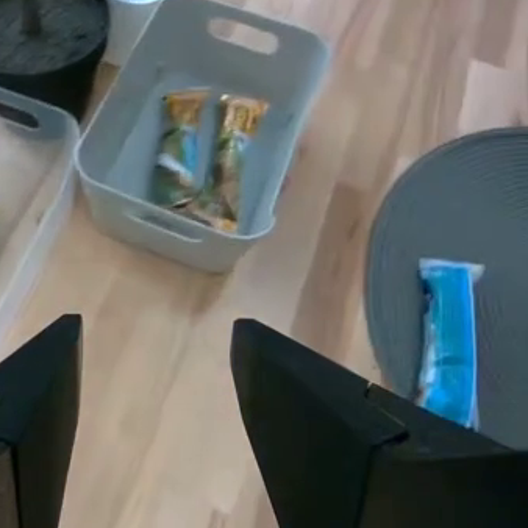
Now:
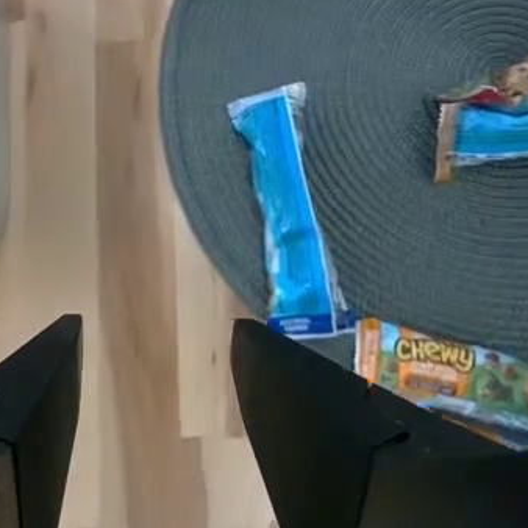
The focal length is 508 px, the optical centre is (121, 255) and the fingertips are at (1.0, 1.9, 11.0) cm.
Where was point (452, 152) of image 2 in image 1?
out of view
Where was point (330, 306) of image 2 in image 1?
[468, 420]
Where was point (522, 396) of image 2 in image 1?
out of view
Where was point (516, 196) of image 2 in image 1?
out of view
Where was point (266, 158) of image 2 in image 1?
[443, 303]
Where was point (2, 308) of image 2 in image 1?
[210, 321]
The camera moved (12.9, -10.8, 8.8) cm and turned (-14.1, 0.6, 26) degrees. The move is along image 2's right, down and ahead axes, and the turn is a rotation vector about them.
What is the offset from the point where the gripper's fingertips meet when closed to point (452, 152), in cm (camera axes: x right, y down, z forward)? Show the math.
In image 1: out of view, so can't triangulate
Estimated depth: about 26.3 cm
Right of the camera: about 17.4 cm
Down from the camera: about -5.4 cm
From the fingertips = (right, down, depth) - fingertips = (17.4, -5.4, 26.3) - (1.0, 1.9, 11.0) = (16.4, -7.3, 15.3) cm
Is that point where the fingertips would close? no
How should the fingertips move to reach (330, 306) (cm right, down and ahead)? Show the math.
In image 1: (468, 420)
Lens distortion: small
Corrected for the turn = (468, 420) rotated by (14.1, -0.6, -26) degrees = (466, 131)
Disparity in y = 131 - 306 = -175 px
Pixels from centre = 131 - 255 = -124 px
Depth = (focal length * move down - pixels from centre * move ahead) / disparity = (508 * (-10.8) - (-124) * 8.8) / (-175) = (-5486.4 - (-1091.2)) / (-175) = -4395.2 / (-175) = 25.1 cm
Right of the camera = (x - centre x) * depth / focal length = (330 - 121) * 25.1 / 508 = 10.3 cm
Down from the camera = (y - centre y) * depth / focal length = (306 - 255) * 25.1 / 508 = 2.5 cm
From the fingertips = (right, down, depth) - fingertips = (10.3, 2.5, 25.1) - (1.0, 1.9, 11.0) = (9.3, 0.6, 14.1) cm
Is that point where the fingertips would close? no
